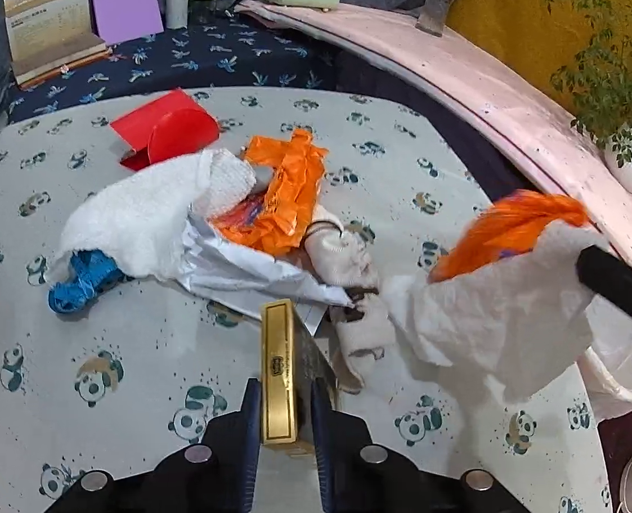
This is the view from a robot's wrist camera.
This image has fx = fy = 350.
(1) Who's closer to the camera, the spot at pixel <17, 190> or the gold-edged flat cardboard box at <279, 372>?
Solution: gold-edged flat cardboard box at <279, 372>
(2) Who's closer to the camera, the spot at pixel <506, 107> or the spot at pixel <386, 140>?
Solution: spot at pixel <386, 140>
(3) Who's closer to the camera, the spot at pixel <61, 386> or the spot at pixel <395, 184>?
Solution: spot at pixel <61, 386>
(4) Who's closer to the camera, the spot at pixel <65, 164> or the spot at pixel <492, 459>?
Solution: spot at pixel <492, 459>
